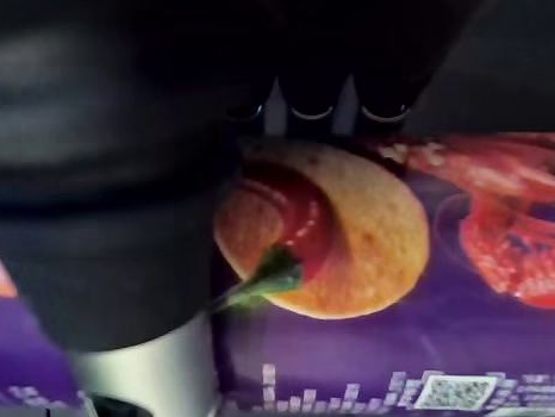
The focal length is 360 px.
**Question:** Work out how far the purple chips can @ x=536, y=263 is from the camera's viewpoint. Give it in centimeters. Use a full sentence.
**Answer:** From the viewpoint of this photo, the purple chips can @ x=536, y=263 is 8 cm away.

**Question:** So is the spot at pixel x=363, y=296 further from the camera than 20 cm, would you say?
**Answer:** no

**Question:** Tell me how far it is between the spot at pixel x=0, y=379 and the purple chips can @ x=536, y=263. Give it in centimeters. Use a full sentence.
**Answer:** The direct distance between the spot at pixel x=0, y=379 and the purple chips can @ x=536, y=263 works out to 12 cm.

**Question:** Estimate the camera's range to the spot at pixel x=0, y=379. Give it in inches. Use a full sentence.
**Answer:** The spot at pixel x=0, y=379 appears at a camera distance of 3 in.

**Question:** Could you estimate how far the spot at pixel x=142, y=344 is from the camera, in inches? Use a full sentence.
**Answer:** In camera coordinates, the spot at pixel x=142, y=344 has a depth of 2 in.

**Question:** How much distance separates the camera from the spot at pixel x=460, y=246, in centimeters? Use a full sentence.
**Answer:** In camera coordinates, the spot at pixel x=460, y=246 has a depth of 8 cm.

